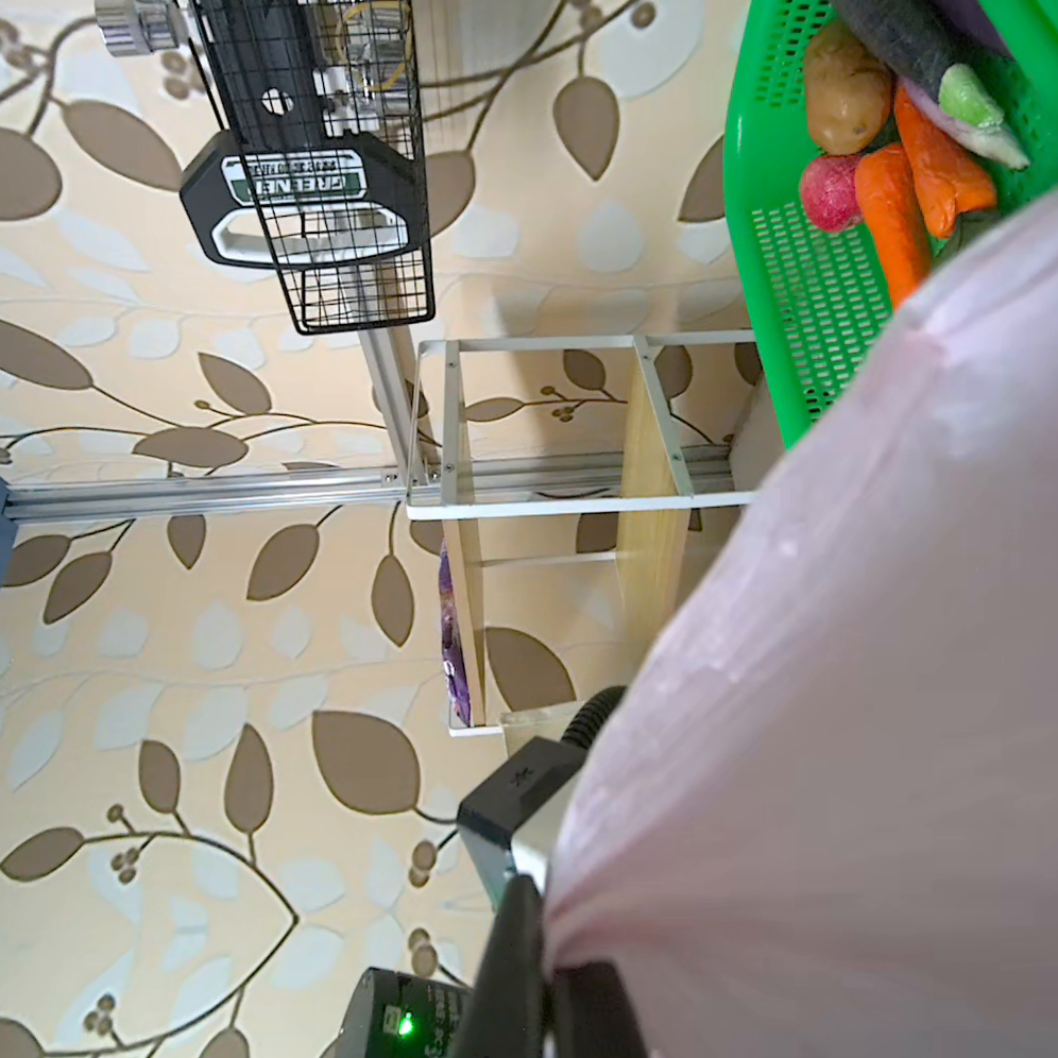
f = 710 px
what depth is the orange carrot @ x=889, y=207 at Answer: ~443 millimeters
